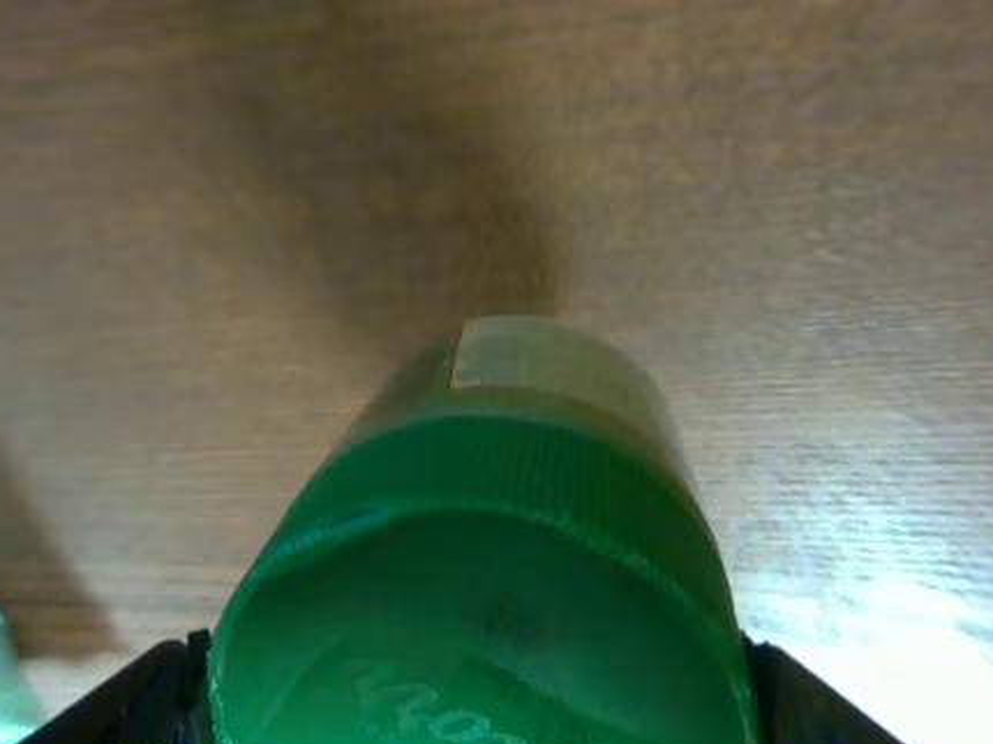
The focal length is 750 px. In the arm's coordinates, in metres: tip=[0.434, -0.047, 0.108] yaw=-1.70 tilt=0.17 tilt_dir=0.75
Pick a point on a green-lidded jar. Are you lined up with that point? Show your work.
Green-lidded jar: at (479, 678)
Going straight down, the gripper lands at: (453, 688)
Gap right in the picture ≈ 0.005 m
Gap up in the picture ≈ 0.013 m
Picture right, in the arm's axes = (cos(yaw), sin(yaw)) = (cos(-1.70), sin(-1.70)) = (-0.129, -0.992)
Picture up, in the arm's axes = (-sin(yaw), cos(yaw)) = (0.992, -0.129)
Move = gap right × picture right + gap up × picture up = 0.005 × (-0.129, -0.992) + 0.013 × (0.992, -0.129) = (0.012, -0.007) m
New position = tip + move = (0.434, -0.047) + (0.012, -0.007) = (0.446, -0.054) m
Distance to move = √(0.012² + (-0.007)²) = 0.014 m
Lined up (within 0.02 m)? 0.014 < 0.02, so yes
